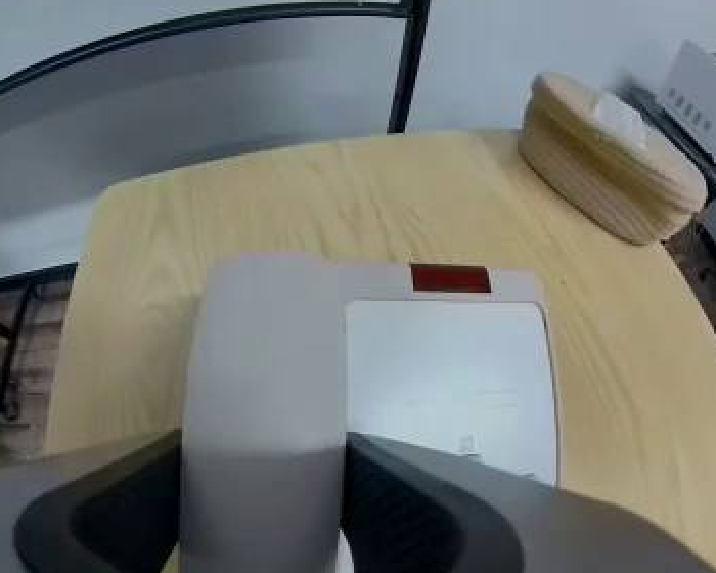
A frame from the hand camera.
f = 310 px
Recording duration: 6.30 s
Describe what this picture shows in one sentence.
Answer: Two dark-padded gripper fingers sit on either side of the raised part of a light grey device on a light wood table, with a beige tissue holder near the table's edge.
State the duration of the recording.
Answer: 6.30 seconds
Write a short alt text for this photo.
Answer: A gripper closes around part of a pale device on a wooden table.
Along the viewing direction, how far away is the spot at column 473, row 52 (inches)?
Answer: 26.3 inches
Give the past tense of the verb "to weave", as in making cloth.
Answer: Wove
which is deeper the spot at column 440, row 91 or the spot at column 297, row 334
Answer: the spot at column 440, row 91
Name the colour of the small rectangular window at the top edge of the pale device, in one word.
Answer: Red
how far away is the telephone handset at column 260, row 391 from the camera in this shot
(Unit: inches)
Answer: 3.3 inches
